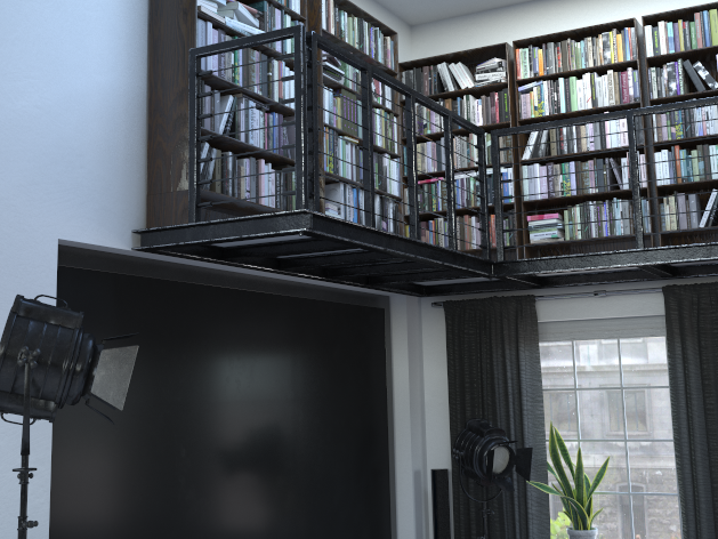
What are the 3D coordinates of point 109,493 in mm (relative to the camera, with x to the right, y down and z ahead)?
(-1126, 1007, 4639)

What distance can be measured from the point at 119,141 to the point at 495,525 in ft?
12.5

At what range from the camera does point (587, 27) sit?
6.75 m

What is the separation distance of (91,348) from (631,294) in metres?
4.36

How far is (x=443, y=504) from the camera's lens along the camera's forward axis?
703 centimetres

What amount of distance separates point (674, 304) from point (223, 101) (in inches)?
128

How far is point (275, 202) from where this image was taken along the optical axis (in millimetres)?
5349

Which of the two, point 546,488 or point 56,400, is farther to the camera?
point 546,488

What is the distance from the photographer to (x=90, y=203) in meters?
4.48

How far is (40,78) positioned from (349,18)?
2488 mm

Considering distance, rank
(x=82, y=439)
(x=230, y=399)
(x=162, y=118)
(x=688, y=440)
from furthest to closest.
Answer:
1. (x=688, y=440)
2. (x=230, y=399)
3. (x=162, y=118)
4. (x=82, y=439)

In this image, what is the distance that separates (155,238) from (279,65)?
133 cm

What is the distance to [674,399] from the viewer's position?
6.50m

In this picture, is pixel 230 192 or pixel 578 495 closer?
pixel 230 192

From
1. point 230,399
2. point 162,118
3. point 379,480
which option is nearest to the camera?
point 162,118

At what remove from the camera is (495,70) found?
7.07 meters

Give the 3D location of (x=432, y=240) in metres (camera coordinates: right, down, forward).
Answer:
(0.52, -0.21, 7.19)

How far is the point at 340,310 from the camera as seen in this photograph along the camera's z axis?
6642 millimetres

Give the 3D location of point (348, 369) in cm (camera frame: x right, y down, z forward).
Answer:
(-7, 65, 668)

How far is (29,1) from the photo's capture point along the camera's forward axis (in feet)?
13.9

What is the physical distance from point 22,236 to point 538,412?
12.9 ft

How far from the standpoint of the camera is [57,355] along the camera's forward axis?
3.22 m

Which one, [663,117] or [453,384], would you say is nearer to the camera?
[663,117]
